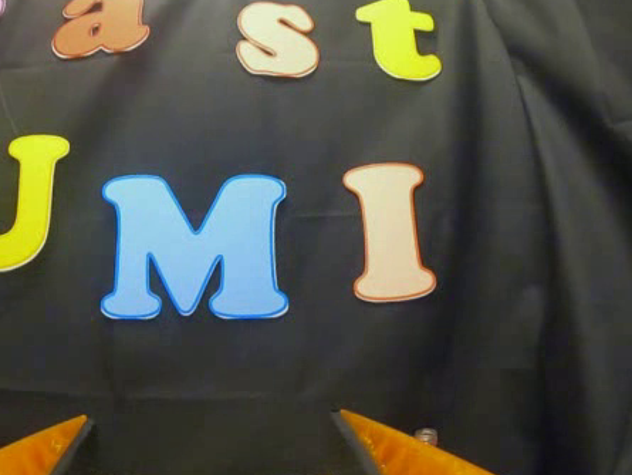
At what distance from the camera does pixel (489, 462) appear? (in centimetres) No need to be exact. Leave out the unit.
79
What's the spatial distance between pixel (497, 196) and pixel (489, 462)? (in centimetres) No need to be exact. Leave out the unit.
62
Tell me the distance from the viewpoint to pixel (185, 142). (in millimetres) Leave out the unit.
859
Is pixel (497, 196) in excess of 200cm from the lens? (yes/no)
No.
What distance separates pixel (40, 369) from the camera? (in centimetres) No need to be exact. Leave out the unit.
71
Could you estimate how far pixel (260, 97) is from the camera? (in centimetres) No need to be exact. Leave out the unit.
92
